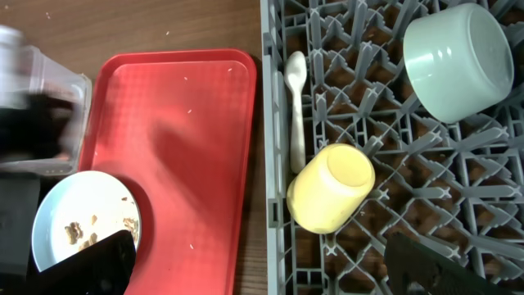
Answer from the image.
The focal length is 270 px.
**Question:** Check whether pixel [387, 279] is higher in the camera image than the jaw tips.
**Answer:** No.

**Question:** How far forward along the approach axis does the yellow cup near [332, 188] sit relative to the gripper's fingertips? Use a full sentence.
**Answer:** The approach-axis offset between the TCP and the yellow cup near [332, 188] is 12.8 cm.

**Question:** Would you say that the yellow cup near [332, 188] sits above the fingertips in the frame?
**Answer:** Yes.

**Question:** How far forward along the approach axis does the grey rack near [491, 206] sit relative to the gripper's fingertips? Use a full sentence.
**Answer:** The approach-axis offset between the TCP and the grey rack near [491, 206] is 16.7 cm.

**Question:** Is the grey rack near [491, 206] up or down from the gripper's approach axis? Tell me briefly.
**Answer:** Shift down.

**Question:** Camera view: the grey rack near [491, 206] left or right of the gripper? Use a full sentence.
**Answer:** Aligning the TCP with the grey rack near [491, 206] requires a shift to the right.

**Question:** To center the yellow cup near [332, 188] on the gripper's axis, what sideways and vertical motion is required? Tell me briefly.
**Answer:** Shift 6.4 cm to the right and 6.1 cm down.

